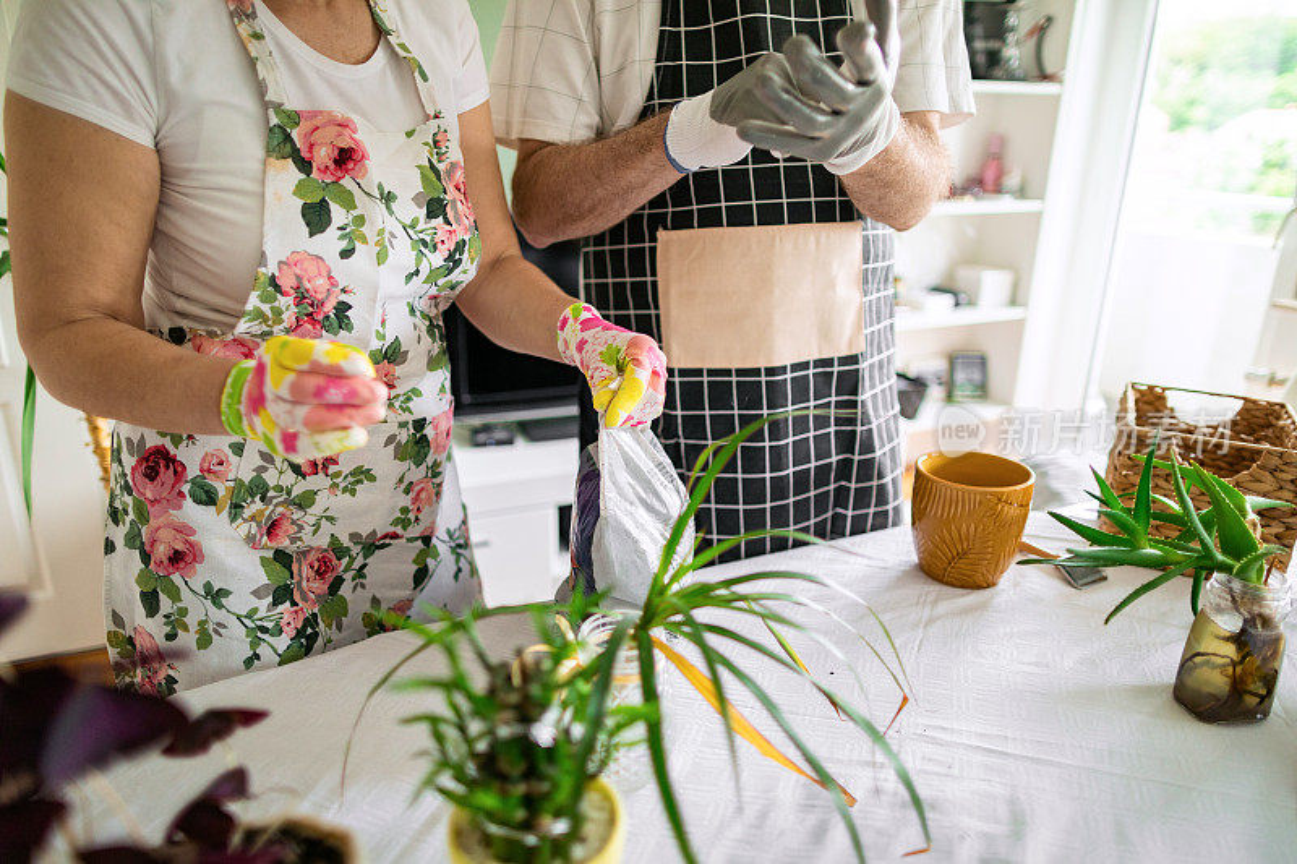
> How far back from the lens is the floral gardening glove at pixel [303, 397]?
a. 0.37 m
b. 0.77 m
b.
> Along the viewing direction, how far away is the plastic soil bag at pixel [624, 514]?
a. 0.44 m
b. 0.92 m
c. 1.94 m
b.
> For the floral gardening glove at pixel [303, 397], is its width over 0.04 m?
a. Yes
b. No
a.
> Quick check: width of the mustard yellow ceramic planter at pixel [970, 516]?
a. 0.19 m
b. 0.12 m
c. 0.50 m
d. 0.31 m
b.
> Next, the distance between the plastic soil bag at pixel [624, 514] and the mustard yellow ceramic planter at pixel [970, 516].
a. 0.23 m
b. 0.97 m
c. 0.60 m
d. 0.37 m
d.
